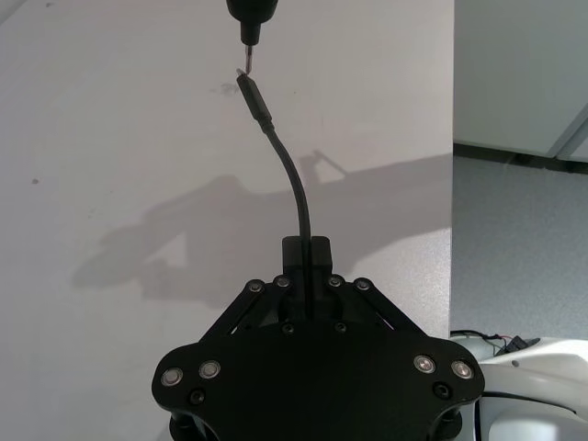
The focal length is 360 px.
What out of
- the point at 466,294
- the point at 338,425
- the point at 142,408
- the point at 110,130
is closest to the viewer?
the point at 338,425

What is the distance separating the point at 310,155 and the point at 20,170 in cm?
24.9

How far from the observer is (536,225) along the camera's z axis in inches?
44.14

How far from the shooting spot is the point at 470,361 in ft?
0.353

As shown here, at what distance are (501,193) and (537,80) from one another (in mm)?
371

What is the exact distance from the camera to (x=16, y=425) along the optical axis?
217mm

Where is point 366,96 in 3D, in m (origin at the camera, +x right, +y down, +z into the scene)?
(0.066, -0.114, 0.326)

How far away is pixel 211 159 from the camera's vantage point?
11.97 inches

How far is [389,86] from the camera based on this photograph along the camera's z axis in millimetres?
329

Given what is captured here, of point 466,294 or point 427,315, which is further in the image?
point 466,294

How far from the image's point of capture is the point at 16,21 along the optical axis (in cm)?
40.2

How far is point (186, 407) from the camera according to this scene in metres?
0.096

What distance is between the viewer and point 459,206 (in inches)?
45.76

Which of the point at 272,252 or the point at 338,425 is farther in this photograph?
the point at 272,252

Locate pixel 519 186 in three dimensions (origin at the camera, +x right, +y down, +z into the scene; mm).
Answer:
(752, -120, 1190)

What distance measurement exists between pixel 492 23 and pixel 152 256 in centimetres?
95.2

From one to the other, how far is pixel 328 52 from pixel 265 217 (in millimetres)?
196
